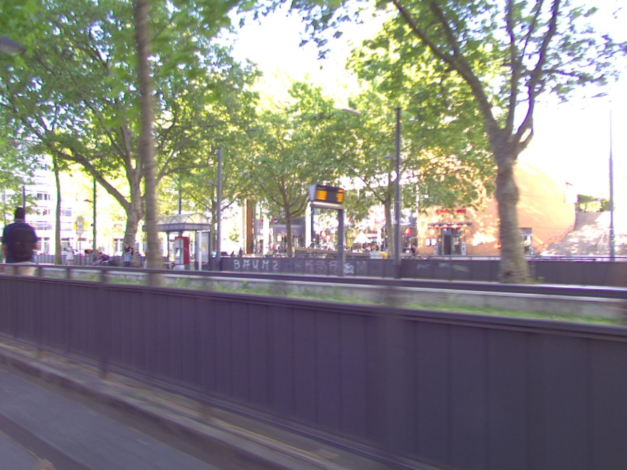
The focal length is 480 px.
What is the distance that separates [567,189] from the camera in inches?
2432

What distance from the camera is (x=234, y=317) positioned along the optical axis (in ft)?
33.1

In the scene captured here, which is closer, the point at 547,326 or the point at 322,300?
the point at 547,326

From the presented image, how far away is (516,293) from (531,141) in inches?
220

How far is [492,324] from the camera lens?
28.9 ft

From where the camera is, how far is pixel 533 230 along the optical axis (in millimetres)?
57388

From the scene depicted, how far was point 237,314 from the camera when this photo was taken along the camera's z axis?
34.5 feet

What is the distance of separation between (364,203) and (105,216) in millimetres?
37626

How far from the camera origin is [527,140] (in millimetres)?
15021

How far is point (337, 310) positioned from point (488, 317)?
3.24 m

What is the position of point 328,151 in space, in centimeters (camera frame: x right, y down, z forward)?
(123, -667, 3997)

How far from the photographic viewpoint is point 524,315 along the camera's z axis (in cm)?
985

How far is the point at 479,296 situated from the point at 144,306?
8404mm

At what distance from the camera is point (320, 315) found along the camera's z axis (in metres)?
10.1

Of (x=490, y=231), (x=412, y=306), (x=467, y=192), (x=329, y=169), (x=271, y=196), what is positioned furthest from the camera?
(x=490, y=231)

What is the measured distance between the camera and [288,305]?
449 inches

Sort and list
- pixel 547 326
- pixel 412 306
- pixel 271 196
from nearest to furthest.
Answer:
pixel 547 326
pixel 412 306
pixel 271 196

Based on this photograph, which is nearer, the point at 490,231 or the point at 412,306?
the point at 412,306

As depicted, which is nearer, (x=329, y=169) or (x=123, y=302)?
(x=123, y=302)

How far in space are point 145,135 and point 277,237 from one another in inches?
2864

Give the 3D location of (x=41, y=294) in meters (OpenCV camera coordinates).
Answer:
(-2.80, 0.60, 4.94)

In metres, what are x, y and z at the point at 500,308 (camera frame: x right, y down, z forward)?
(4.37, 1.65, 11.33)

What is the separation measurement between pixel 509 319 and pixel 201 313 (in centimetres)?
637
